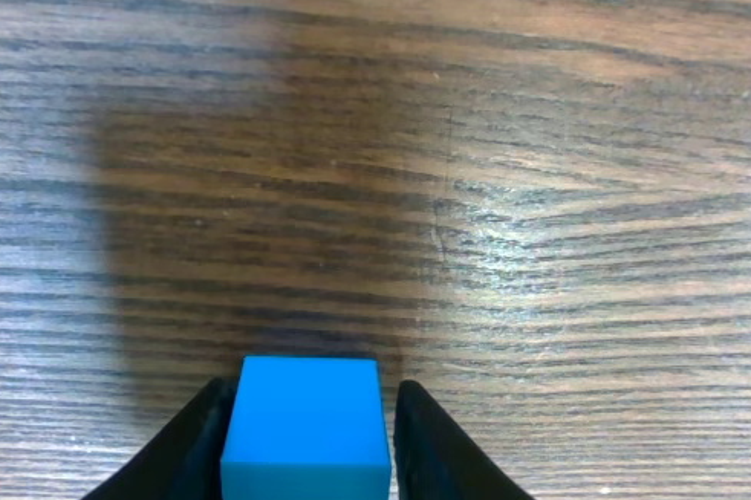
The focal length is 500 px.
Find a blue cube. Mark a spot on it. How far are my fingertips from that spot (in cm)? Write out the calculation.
Where the fingertips would meet: at (319, 407), depth ≈ 9.9 cm
Blue cube: at (305, 459), depth ≈ 7.3 cm
Ahead = object depth - fingertip depth = 7.3 - 9.9 = -2.6 cm
Right of the fingertips ≈ -0.2 cm
Down from the fingertips ≈ 0.0 cm
Distance = √(ahead² + right² + down²) = √((-2.6)² + (-0.2)² + 0.0²) = 2.6 cm
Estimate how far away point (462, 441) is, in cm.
7.0
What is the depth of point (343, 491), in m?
0.074
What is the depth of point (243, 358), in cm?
9.8
